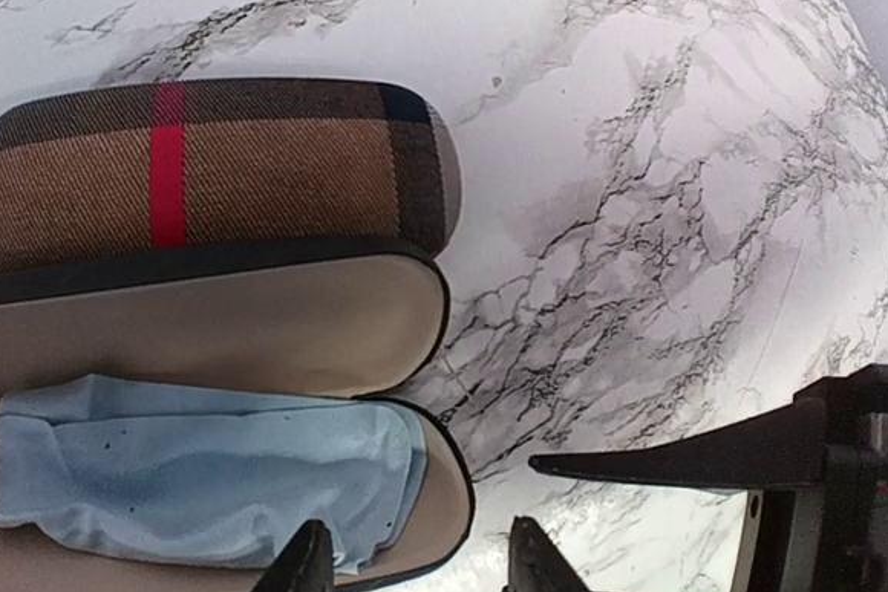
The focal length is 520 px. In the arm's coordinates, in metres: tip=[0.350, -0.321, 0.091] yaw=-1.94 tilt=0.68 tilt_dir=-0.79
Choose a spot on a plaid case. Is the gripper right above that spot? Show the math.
Plaid case: at (118, 170)
Going straight down, the gripper lands at: (363, 485)
Offset right in the picture ≈ -0.072 m
Offset up in the picture ≈ 0.086 m
Picture right, in the arm's axes = (cos(yaw), sin(yaw)) = (cos(-1.94), sin(-1.94)) = (-0.361, -0.933)
Picture up, in the arm's axes = (-sin(yaw), cos(yaw)) = (0.933, -0.361)
Move = offset right × picture right + offset up × picture up = -0.072 × (-0.361, -0.933) + 0.086 × (0.933, -0.361) = (0.106, 0.036) m
Target = tip + move = (0.350, -0.321) + (0.106, 0.036) = (0.456, -0.285) m
Distance to move = √(0.106² + 0.036²) = 0.112 m
Lined up (within 0.02 m)? 0.112 ≥ 0.02, so no
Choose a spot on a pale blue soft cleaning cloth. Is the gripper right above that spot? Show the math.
Pale blue soft cleaning cloth: at (127, 470)
Going straight down, the gripper lands at: (363, 485)
Offset right in the picture ≈ -0.071 m
Offset up in the picture ≈ 0.004 m
Picture right, in the arm's axes = (cos(yaw), sin(yaw)) = (cos(-1.94), sin(-1.94)) = (-0.361, -0.933)
Picture up, in the arm's axes = (-sin(yaw), cos(yaw)) = (0.933, -0.361)
Move = offset right × picture right + offset up × picture up = -0.071 × (-0.361, -0.933) + 0.004 × (0.933, -0.361) = (0.029, 0.065) m
Target = tip + move = (0.350, -0.321) + (0.029, 0.065) = (0.379, -0.256) m
Distance to move = √(0.029² + 0.065²) = 0.071 m
Lined up (within 0.02 m)? 0.071 ≥ 0.02, so no
